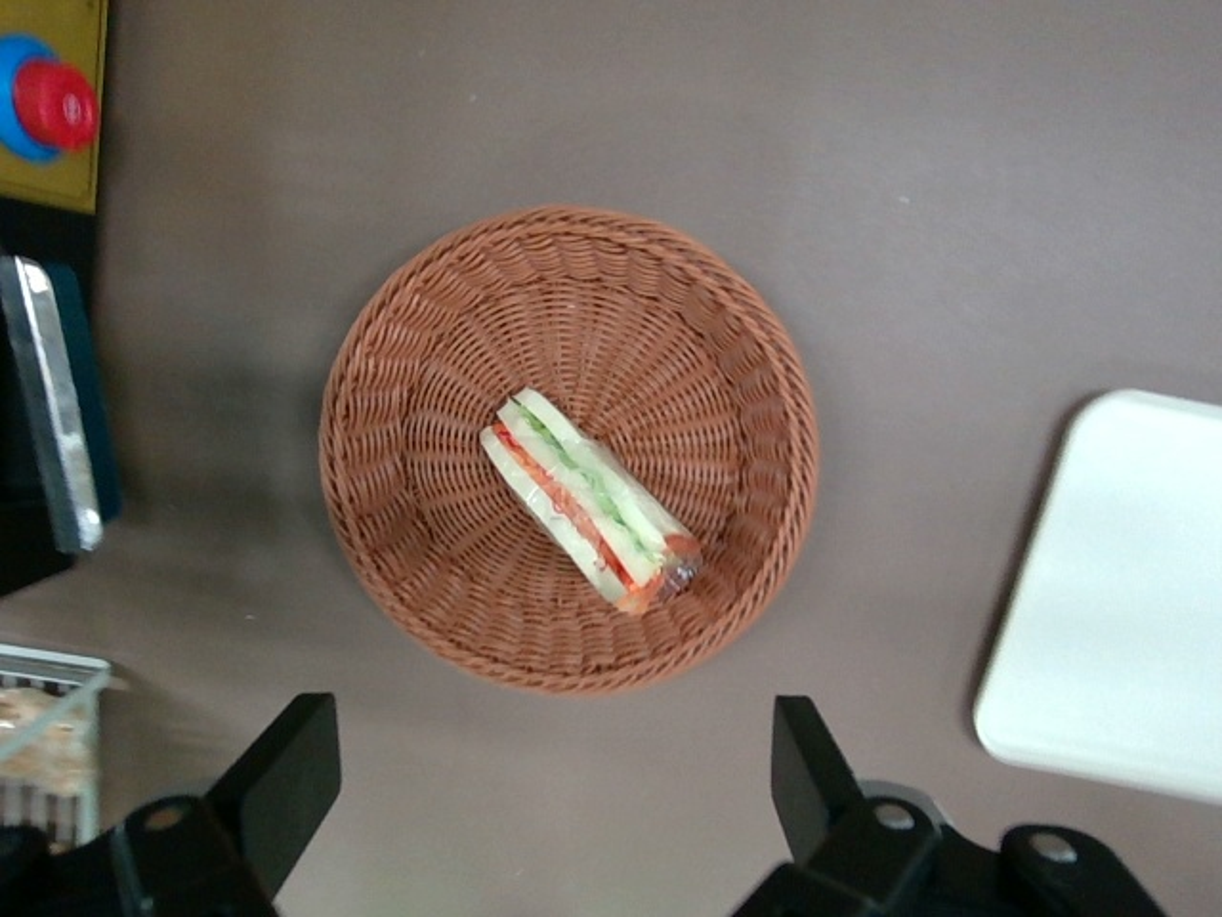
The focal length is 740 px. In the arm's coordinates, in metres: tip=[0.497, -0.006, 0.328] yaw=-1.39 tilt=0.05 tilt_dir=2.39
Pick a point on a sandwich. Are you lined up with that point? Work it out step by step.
Sandwich: pixel (587, 501)
Going straight down, the gripper lands at: (609, 477)
Offset right in the picture ≈ -0.011 m
Offset up in the picture ≈ -0.012 m
Picture right, in the arm's axes = (cos(yaw), sin(yaw)) = (cos(-1.39), sin(-1.39)) = (0.180, -0.984)
Picture up, in the arm's axes = (-sin(yaw), cos(yaw)) = (0.984, 0.180)
Move = offset right * picture right + offset up * picture up = -0.011 * (0.180, -0.984) + (-0.012) * (0.984, 0.180) = (-0.014, 0.009) m
Goal = tip + move = (0.497, -0.006) + (-0.014, 0.009) = (0.483, 0.003) m
Distance to move = sqrt((-0.014)^2 + 0.009^2) = 0.017 m
Lined up (within 0.02 m)? 0.017 < 0.02, so yes
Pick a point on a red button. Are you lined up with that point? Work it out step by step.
Red button: pixel (52, 106)
Going straight down, the gripper lands at: (609, 477)
Offset right in the picture ≈ -0.280 m
Offset up in the picture ≈ 0.192 m
Picture right, in the arm's axes = (cos(yaw), sin(yaw)) = (cos(-1.39), sin(-1.39)) = (0.180, -0.984)
Picture up, in the arm's axes = (-sin(yaw), cos(yaw)) = (0.984, 0.180)
Move = offset right * picture right + offset up * picture up = -0.280 * (0.180, -0.984) + 0.192 * (0.984, 0.180) = (0.139, 0.310) m
Goal = tip + move = (0.497, -0.006) + (0.139, 0.310) = (0.636, 0.304) m
Distance to move = sqrt(0.139^2 + 0.310^2) = 0.340 m
Lined up (within 0.02 m)? 0.340 >= 0.02, so no
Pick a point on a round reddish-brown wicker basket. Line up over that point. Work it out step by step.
Round reddish-brown wicker basket: pixel (411, 335)
Going straight down, the gripper lands at: (609, 477)
Offset right in the picture ≈ -0.120 m
Offset up in the picture ≈ 0.076 m
Picture right, in the arm's axes = (cos(yaw), sin(yaw)) = (cos(-1.39), sin(-1.39)) = (0.180, -0.984)
Picture up, in the arm's axes = (-sin(yaw), cos(yaw)) = (0.984, 0.180)
Move = offset right * picture right + offset up * picture up = -0.120 * (0.180, -0.984) + 0.076 * (0.984, 0.180) = (0.053, 0.132) m
Goal = tip + move = (0.497, -0.006) + (0.053, 0.132) = (0.550, 0.126) m
Distance to move = sqrt(0.053^2 + 0.132^2) = 0.142 m
Lined up to begin with (within 0.02 m)? 0.142 >= 0.02, so no
